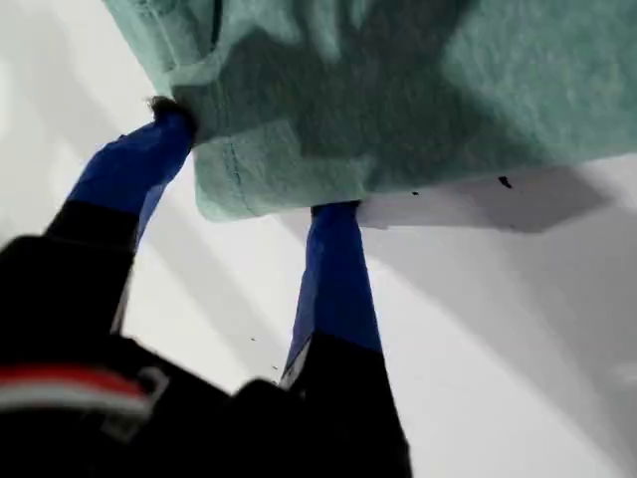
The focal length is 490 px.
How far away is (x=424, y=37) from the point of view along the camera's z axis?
0.119 metres
